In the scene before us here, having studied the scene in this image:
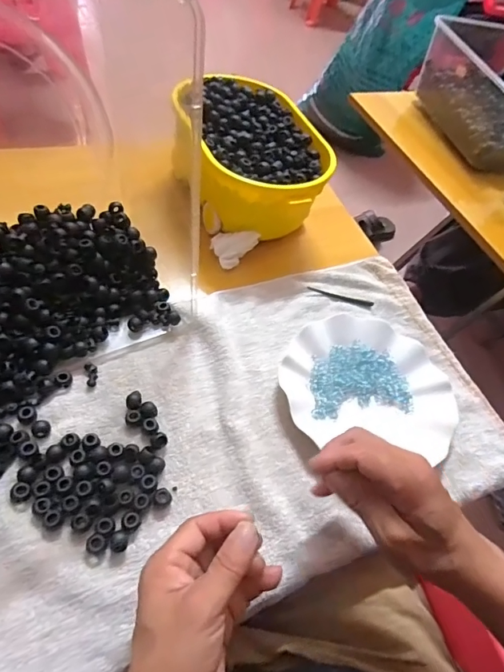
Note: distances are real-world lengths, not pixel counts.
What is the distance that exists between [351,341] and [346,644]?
0.954 feet

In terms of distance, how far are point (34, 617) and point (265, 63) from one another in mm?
2490

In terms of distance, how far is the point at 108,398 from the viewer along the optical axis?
42.2cm

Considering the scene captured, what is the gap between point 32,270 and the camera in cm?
41.9

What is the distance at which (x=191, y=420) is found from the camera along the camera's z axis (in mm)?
428

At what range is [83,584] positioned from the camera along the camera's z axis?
334 millimetres

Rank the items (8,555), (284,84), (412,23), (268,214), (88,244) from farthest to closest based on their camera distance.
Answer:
1. (284,84)
2. (412,23)
3. (268,214)
4. (88,244)
5. (8,555)

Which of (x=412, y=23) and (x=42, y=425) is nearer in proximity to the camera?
(x=42, y=425)

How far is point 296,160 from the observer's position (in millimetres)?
552

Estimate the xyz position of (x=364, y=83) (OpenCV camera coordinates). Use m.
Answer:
(0.373, -0.835, 1.483)

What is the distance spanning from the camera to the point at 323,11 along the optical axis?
2266mm

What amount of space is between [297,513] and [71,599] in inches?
7.46

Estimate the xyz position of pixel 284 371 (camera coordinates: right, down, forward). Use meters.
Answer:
(0.033, 0.036, 0.453)

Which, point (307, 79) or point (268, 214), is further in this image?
point (307, 79)

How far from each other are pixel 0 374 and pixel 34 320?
0.181 ft

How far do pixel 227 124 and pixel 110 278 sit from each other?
0.260m

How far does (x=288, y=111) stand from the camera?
1.957ft

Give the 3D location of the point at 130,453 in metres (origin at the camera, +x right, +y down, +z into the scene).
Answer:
(-0.105, 0.101, 0.386)

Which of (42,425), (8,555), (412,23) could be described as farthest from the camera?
(412,23)

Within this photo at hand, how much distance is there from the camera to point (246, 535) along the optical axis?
1.000ft

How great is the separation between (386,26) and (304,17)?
1.196 m

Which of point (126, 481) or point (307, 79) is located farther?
point (307, 79)

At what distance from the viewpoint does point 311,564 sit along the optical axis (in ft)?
1.240
